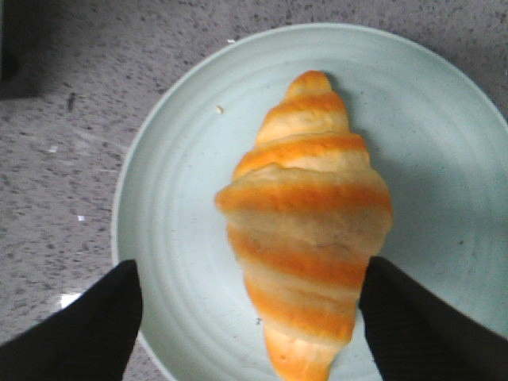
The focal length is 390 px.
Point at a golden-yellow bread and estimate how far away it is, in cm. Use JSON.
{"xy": [305, 204], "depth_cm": 16.7}
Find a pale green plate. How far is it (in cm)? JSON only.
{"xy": [434, 132], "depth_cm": 20.7}
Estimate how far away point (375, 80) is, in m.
0.21
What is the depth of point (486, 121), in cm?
18.8
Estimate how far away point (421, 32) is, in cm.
21.7
